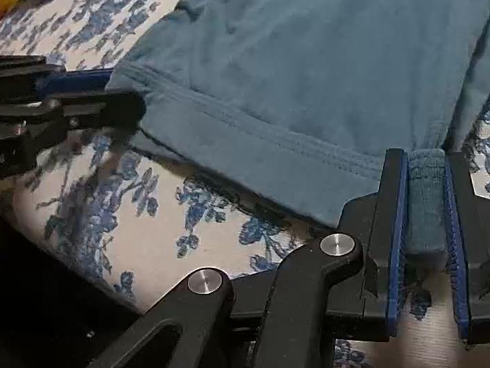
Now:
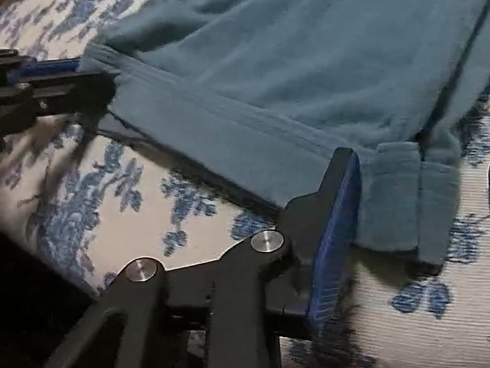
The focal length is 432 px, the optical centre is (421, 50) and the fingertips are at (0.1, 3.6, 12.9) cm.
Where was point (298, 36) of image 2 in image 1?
[312, 57]
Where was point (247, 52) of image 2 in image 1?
[267, 73]
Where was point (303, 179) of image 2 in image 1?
[333, 195]
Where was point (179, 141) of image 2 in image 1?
[216, 161]
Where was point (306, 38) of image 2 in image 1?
[319, 60]
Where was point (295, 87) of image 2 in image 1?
[314, 109]
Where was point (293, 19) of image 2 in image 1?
[306, 40]
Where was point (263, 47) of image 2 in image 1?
[281, 68]
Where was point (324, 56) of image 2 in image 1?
[338, 78]
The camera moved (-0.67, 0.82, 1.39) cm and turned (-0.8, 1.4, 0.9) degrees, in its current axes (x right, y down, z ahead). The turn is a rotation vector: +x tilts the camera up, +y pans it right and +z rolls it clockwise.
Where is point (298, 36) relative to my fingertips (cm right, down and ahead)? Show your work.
Match in image 1: (312, 57)
Lens distortion: too large to triangulate
Depth by eye ≈ 17.6 cm
Right of the camera ≈ -5.2 cm
Down from the camera ≈ -0.6 cm
Offset = (right, down, depth) − fingertips = (-5.2, -0.6, 17.6) − (0.1, 3.6, 12.9) = (-5.3, -4.2, 4.7) cm
Is that point where the fingertips would close? no
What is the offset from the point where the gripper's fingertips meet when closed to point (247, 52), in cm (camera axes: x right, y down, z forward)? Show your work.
Match in image 1: (267, 73)
Lens distortion: noticeable, but triangulation still works here
With the camera's turn undone = (267, 73) rotated by (0.8, -1.4, -0.9) degrees = (255, 70)
Shift in y = 70 − 52 = 18 px
Pixels from centre = 70 − 50 = 20 px
Depth = (focal length × move down − pixels from centre × move ahead) / shift = (432 × 0.82 − 20 × 1.39) / 18 = (354.24 − 27.8) / 18 = 326.44 / 18 = 18.1 cm
Right of the camera ≈ -7.8 cm
Down from the camera ≈ 0.1 cm
Offset = (right, down, depth) − fingertips = (-7.8, 0.1, 18.1) − (0.1, 3.6, 12.9) = (-7.9, -3.5, 5.2) cm
Is that point where the fingertips would close? no
